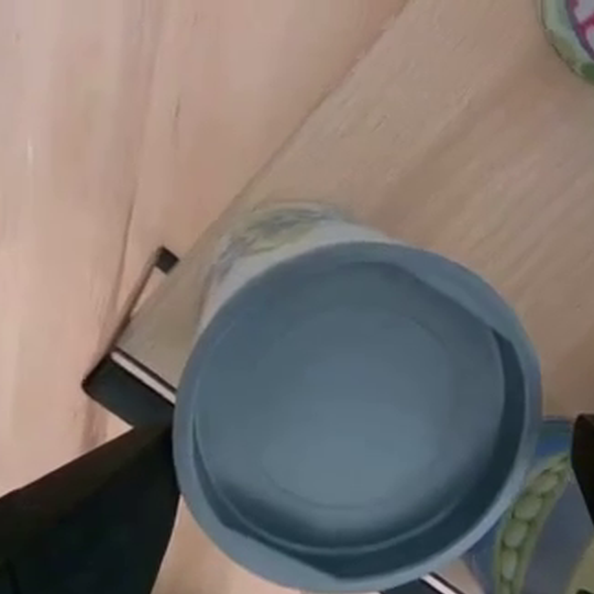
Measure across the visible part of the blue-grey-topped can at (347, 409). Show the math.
True span ≈ 6.2 cm
Endpoints: (186, 365), (532, 461)
Span in the image = √((532 - 186)² + (461 - 365)²) = 359 px
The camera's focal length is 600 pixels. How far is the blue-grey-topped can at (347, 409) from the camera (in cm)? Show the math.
Depth = focal length × true span / span in the image = 600 × 6.2 / 359 = 10.4 cm
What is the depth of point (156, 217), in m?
0.304
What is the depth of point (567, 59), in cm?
17.0
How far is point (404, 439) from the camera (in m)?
0.108
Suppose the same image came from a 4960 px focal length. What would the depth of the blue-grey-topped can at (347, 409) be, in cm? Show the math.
Depth = focal length × true span / span in the image = 4960 × 6.2 / 359 = 85.7 cm
